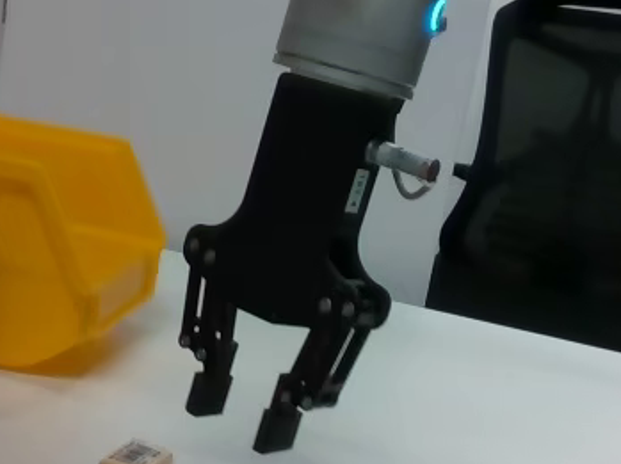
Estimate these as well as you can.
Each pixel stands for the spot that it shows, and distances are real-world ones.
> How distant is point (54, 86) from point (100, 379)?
0.40 m
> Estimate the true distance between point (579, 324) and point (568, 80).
0.54 m
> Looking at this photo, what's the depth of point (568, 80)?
2.33 m
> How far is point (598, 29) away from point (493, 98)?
0.24 m
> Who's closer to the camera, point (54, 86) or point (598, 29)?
Point (54, 86)
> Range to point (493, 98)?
2.34 m
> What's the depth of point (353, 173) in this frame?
0.38 m
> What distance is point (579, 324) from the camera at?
2.10 m
